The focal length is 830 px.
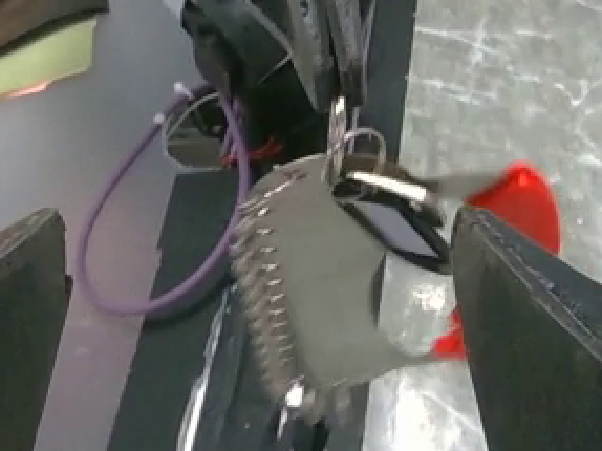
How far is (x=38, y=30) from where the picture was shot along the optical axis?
30.47 inches

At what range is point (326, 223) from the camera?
0.20 meters

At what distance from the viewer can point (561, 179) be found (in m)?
0.52

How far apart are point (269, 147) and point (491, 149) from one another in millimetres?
156

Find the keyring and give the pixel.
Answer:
(368, 141)

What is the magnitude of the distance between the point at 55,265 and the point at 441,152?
445 millimetres

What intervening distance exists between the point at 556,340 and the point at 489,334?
32mm

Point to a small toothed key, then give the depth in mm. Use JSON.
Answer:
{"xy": [303, 298], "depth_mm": 216}

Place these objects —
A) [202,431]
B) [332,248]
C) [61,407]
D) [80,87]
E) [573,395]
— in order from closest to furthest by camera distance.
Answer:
[573,395] → [332,248] → [202,431] → [61,407] → [80,87]

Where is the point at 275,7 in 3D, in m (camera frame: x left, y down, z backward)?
(0.007, -0.056, -0.208)

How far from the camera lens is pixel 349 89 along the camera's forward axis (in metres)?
0.17

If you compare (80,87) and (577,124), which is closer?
(577,124)

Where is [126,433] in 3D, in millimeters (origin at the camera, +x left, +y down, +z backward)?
(106, 124, -515)

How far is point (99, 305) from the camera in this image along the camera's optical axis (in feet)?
1.88

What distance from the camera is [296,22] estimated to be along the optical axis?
0.575 feet

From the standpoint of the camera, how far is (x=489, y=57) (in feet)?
1.96

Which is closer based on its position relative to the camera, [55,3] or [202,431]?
[202,431]

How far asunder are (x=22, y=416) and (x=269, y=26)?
119 millimetres

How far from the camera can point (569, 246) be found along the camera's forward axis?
0.50 m
